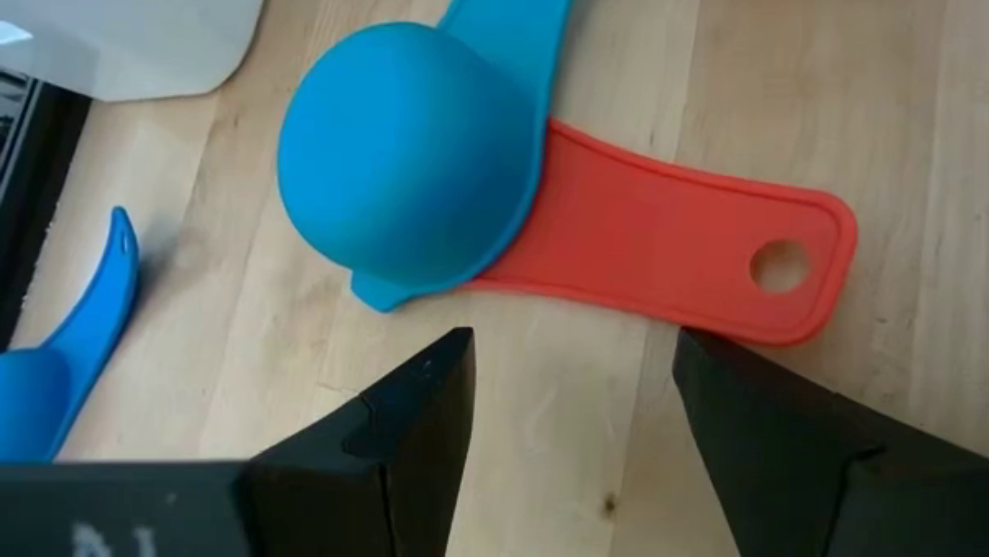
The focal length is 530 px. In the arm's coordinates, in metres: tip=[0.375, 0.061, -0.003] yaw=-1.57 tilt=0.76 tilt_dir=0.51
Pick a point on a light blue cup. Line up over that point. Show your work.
Light blue cup: pixel (411, 148)
Where the gripper would land: (601, 366)
Gap right in the image: about -0.029 m
Gap up in the image: about 0.045 m
Image right, in the arm's axes = (cos(yaw), sin(yaw)) = (cos(-1.57), sin(-1.57)) = (0.001, -1.000)
Image up, in the arm's axes = (-sin(yaw), cos(yaw)) = (1.000, 0.001)
Move = gap right * image right + gap up * image up = -0.029 * (0.001, -1.000) + 0.045 * (1.000, 0.001) = (0.045, 0.029) m
Target = tip + move = (0.375, 0.061) + (0.045, 0.029) = (0.420, 0.090) m
Distance to move = sqrt(0.045^2 + 0.029^2) = 0.054 m
Lined up to begin with (within 0.02 m)? 0.054 >= 0.02, so no
